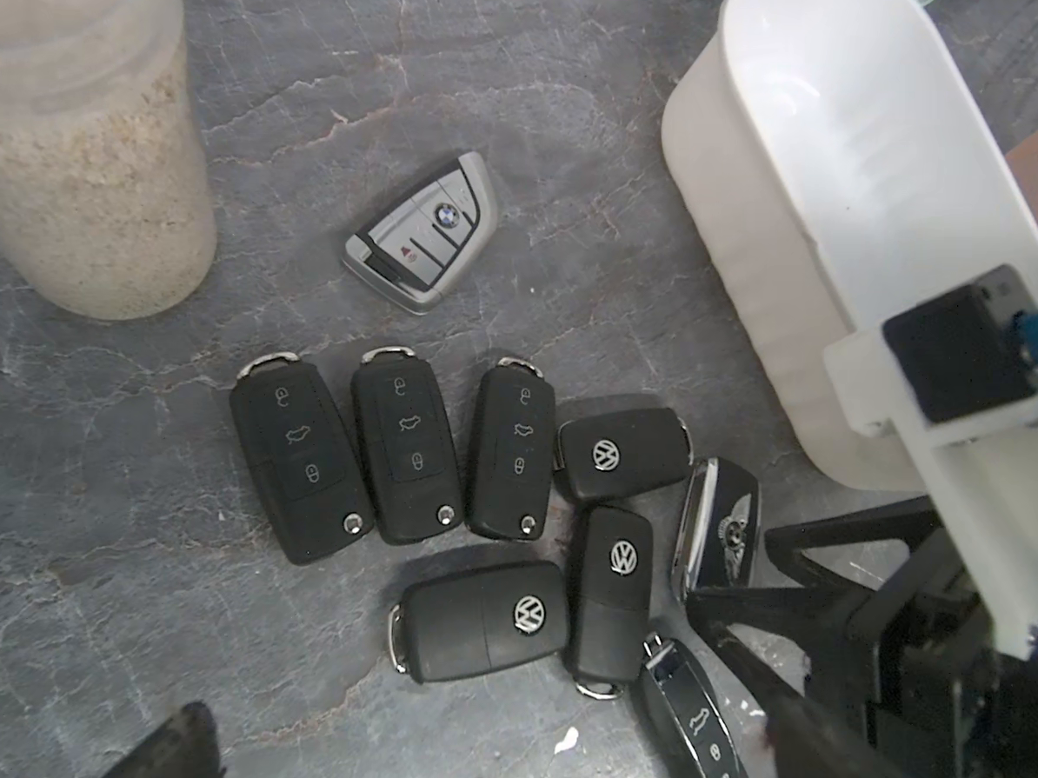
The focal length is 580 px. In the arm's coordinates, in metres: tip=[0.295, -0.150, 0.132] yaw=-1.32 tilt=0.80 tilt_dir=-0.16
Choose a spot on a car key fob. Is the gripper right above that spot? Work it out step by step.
Car key fob: at (299, 453)
Going straight down, the gripper lands at: (359, 633)
Offset right in the image ≈ -0.026 m
Offset up in the image ≈ 0.057 m
Image right, in the arm's axes = (cos(yaw), sin(yaw)) = (cos(-1.32), sin(-1.32)) = (0.248, -0.969)
Image up, in the arm's axes = (-sin(yaw), cos(yaw)) = (0.969, 0.248)
Move = offset right · image right + offset up · image up = -0.026 · (0.248, -0.969) + 0.057 · (0.969, 0.248) = (0.049, 0.039) m
Target = tip + move = (0.295, -0.150) + (0.049, 0.039) = (0.344, -0.111) m
Length of the move = √(0.049² + 0.039²) = 0.063 m
Lined up (within 0.02 m)? 0.063 ≥ 0.02, so no
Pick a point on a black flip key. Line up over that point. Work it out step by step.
Black flip key: at (617, 540)
Going straight down, the gripper lands at: (359, 633)
Offset right in the image ≈ 0.100 m
Offset up in the image ≈ 0.030 m
Image right, in the arm's axes = (cos(yaw), sin(yaw)) = (cos(-1.32), sin(-1.32)) = (0.248, -0.969)
Image up, in the arm's axes = (-sin(yaw), cos(yaw)) = (0.969, 0.248)
Move = offset right · image right + offset up · image up = 0.100 · (0.248, -0.969) + 0.030 · (0.969, 0.248) = (0.054, -0.089) m
Target = tip + move = (0.295, -0.150) + (0.054, -0.089) = (0.349, -0.239) m
Length of the move = √(0.054² + (-0.089)²) = 0.104 m
Already lined up (within 0.02 m)? 0.104 ≥ 0.02, so no
